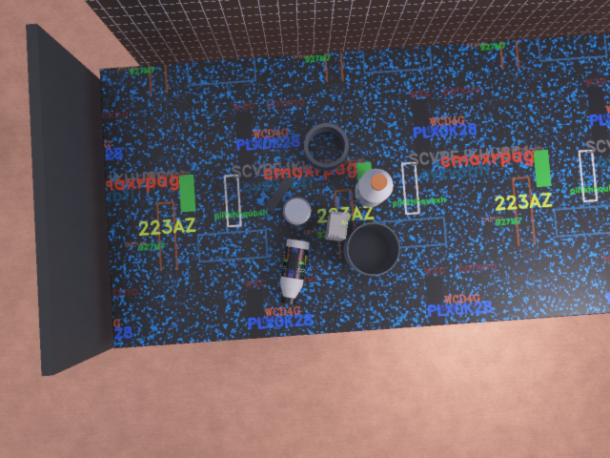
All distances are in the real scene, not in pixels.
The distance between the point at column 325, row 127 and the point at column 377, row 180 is 19.2 cm.
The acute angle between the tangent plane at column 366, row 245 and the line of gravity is 90 deg.
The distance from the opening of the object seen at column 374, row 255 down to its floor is 11.3 cm.
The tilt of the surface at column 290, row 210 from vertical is 88 deg.
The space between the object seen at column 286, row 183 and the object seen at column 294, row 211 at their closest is 2.2 cm.
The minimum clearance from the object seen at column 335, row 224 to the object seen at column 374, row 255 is 0.7 cm.
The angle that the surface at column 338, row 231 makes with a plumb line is 90 deg.
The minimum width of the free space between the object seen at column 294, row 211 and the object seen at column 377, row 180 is 10.2 cm.
